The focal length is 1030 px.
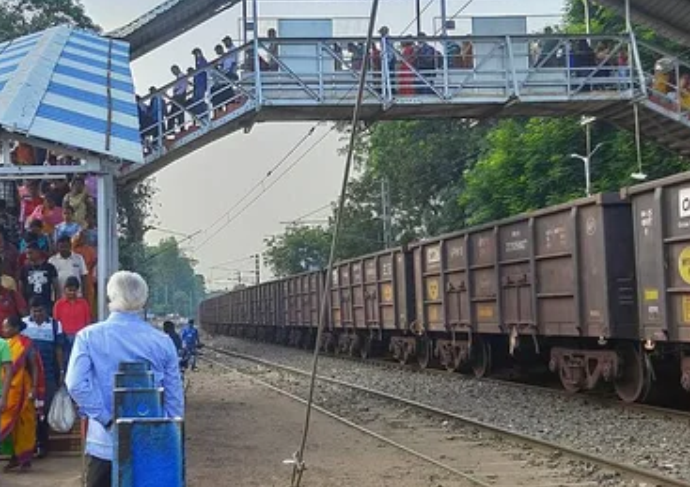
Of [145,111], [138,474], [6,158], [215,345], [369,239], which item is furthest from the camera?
[369,239]

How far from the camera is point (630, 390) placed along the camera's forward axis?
1309 centimetres

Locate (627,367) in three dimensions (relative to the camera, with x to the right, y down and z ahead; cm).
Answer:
(352, 154, 1315)

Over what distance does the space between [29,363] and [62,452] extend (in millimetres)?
1243

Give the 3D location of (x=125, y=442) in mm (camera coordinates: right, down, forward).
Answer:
(-765, 692, 3586)

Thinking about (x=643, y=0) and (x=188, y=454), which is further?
(x=643, y=0)

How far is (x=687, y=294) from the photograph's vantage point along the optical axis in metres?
10.9

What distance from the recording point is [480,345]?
59.5 ft

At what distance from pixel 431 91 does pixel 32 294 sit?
9809 millimetres

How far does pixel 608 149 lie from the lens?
1074 inches

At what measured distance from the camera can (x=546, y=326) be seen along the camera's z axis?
46.7 feet

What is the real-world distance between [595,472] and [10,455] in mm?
4988

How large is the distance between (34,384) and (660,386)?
860 centimetres

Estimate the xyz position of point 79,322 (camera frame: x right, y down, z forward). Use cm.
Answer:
(-239, 71, 922)

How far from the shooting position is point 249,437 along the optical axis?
38.8 ft

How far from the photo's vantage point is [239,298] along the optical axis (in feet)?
171

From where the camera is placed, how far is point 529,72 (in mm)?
18224

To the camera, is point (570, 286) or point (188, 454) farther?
point (570, 286)

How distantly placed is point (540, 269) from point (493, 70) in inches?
200

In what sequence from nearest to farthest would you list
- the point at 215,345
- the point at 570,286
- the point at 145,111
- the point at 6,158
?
the point at 6,158, the point at 570,286, the point at 145,111, the point at 215,345

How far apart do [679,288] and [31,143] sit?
6739 millimetres

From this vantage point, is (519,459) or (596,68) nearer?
(519,459)

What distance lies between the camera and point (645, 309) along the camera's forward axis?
11745 millimetres
